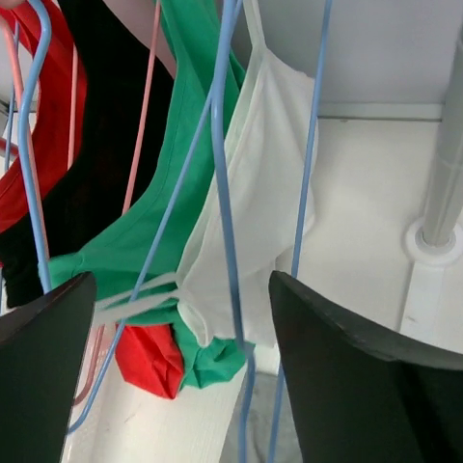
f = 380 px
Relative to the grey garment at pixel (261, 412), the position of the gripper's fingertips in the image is higher.
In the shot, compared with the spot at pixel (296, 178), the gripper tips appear lower.
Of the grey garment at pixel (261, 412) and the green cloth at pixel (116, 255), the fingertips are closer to the green cloth.
